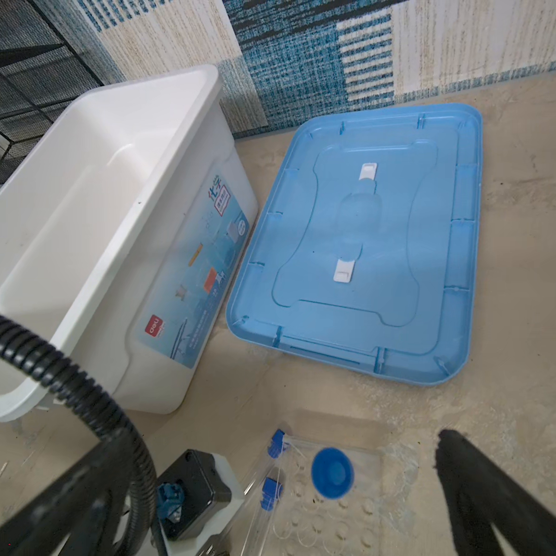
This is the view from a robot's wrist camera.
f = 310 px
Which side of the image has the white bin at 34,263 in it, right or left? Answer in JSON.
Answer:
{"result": "left"}
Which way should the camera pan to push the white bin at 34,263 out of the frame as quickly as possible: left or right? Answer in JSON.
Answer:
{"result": "right"}
